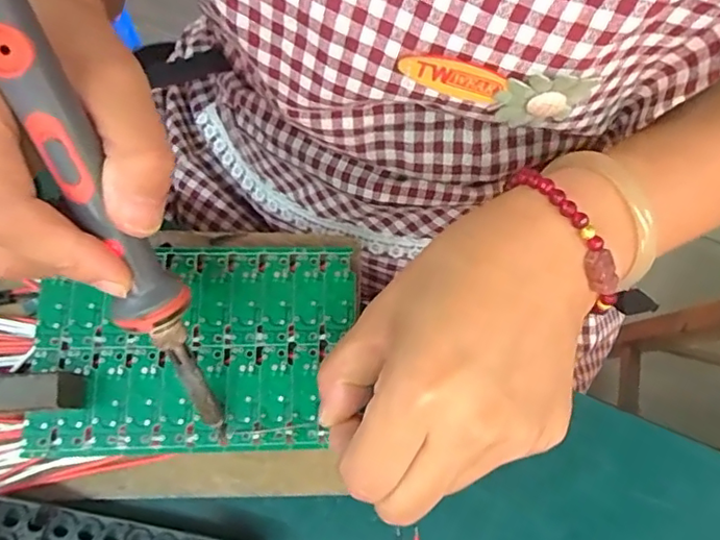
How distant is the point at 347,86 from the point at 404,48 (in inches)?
1.39

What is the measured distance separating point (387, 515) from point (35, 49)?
0.599ft

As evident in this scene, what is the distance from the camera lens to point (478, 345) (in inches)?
7.22

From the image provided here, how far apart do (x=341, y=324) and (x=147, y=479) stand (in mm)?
107

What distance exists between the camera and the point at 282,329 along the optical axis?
27.0 cm

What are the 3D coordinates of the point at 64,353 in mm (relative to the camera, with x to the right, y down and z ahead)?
(-129, 37, 268)

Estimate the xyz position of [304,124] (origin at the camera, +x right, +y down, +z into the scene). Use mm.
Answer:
(-26, -70, 286)

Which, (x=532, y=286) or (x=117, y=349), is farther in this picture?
(x=117, y=349)

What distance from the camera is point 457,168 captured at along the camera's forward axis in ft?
1.005

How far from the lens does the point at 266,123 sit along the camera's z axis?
358mm

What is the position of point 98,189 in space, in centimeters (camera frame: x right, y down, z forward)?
(-8.4, -2.6, 19.6)

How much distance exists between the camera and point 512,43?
0.200 meters

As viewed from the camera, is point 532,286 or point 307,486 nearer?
point 532,286

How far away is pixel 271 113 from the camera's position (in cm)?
35.6

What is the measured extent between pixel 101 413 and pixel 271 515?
8.5cm

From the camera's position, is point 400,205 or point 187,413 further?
point 400,205

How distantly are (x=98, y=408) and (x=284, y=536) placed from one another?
97mm

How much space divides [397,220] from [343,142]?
0.076 m

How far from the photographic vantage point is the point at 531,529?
251 mm

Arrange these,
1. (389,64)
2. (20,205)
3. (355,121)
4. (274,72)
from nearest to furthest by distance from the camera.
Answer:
1. (20,205)
2. (389,64)
3. (274,72)
4. (355,121)

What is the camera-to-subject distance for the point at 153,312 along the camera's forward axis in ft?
0.704

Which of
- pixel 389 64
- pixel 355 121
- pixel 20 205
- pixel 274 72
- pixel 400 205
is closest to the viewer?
pixel 20 205

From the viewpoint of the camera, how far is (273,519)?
259 millimetres
